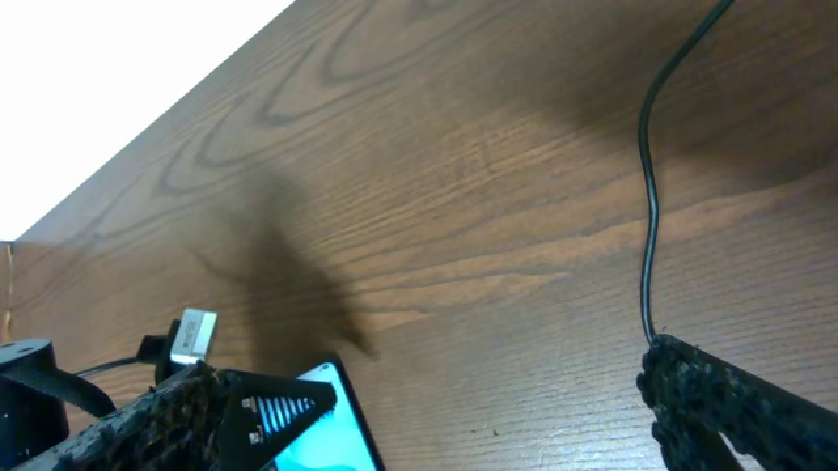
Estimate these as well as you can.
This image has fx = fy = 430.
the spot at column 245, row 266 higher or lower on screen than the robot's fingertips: higher
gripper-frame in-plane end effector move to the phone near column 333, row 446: 7 centimeters left, then 23 centimeters down
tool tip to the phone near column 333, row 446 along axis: 17 centimeters
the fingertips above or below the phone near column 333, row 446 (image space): above
